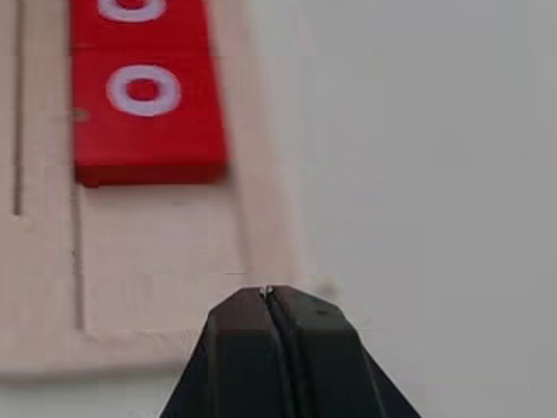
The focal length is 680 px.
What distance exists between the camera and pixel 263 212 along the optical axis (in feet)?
0.483

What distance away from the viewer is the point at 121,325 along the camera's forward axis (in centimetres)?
12.7

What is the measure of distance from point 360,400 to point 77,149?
0.304ft

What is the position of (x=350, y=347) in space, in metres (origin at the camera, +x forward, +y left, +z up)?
(0.074, -0.008, -0.015)

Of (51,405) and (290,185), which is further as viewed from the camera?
(290,185)

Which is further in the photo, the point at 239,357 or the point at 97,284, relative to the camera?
the point at 97,284

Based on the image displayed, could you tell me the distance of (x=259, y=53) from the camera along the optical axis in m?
0.171

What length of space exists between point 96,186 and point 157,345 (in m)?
0.037

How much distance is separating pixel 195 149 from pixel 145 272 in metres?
0.029

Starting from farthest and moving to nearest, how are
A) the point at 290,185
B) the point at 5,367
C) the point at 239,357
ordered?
the point at 290,185 > the point at 5,367 > the point at 239,357

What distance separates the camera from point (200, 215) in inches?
5.63

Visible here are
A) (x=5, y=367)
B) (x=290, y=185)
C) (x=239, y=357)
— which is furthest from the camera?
(x=290, y=185)

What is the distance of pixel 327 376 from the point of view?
0.070 meters

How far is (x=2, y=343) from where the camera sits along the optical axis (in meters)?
0.121

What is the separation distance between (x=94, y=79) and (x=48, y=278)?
0.047m

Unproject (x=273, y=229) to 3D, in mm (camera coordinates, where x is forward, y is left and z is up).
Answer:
(147, 1, -5)

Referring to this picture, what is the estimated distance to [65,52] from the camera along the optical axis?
0.507ft

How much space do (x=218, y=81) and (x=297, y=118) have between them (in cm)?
2.1

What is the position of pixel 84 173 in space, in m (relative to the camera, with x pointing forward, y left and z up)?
(0.139, 0.041, 0.007)

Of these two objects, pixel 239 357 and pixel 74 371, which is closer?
pixel 239 357

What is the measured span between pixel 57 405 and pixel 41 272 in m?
0.026

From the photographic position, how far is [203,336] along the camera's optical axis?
0.080 meters

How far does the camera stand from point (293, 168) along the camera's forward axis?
0.157 m
